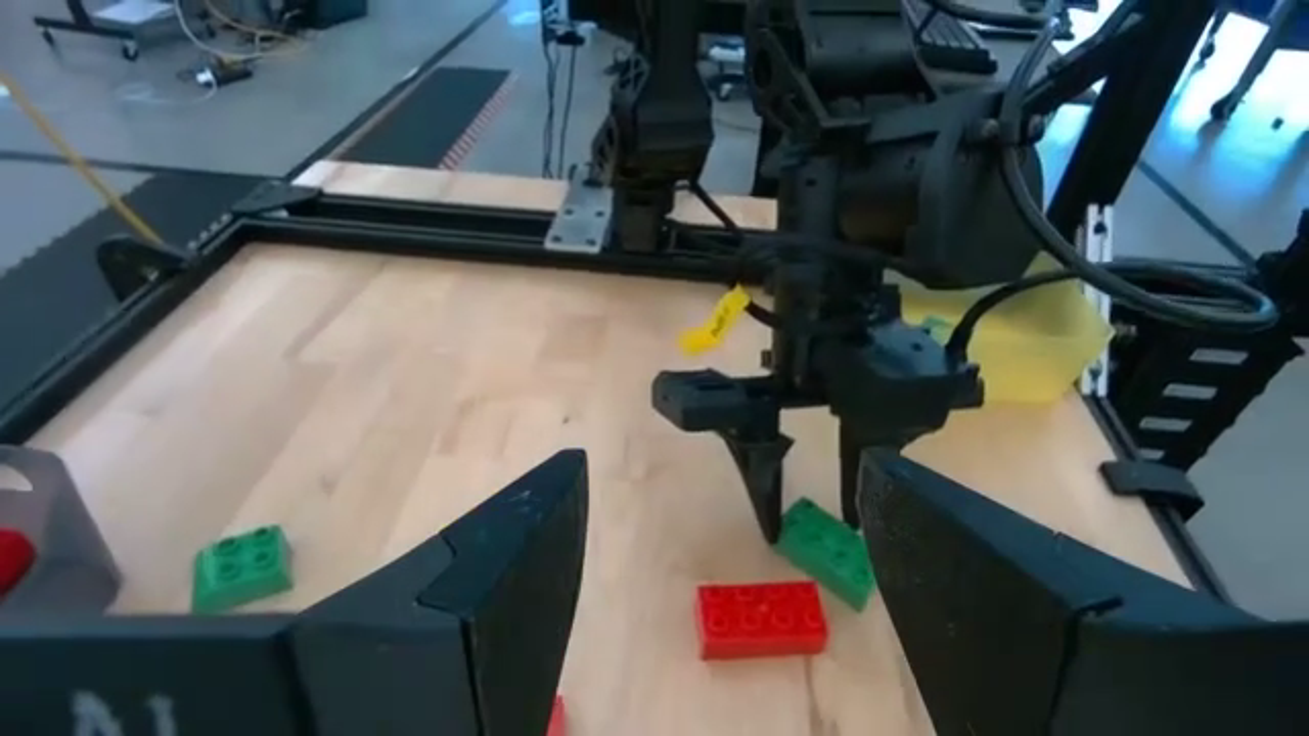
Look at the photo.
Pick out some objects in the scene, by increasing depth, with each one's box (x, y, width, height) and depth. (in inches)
red toy brick: [695, 581, 133, 79]; 13.2 in
yellow plastic container: [902, 280, 211, 125]; 18.3 in

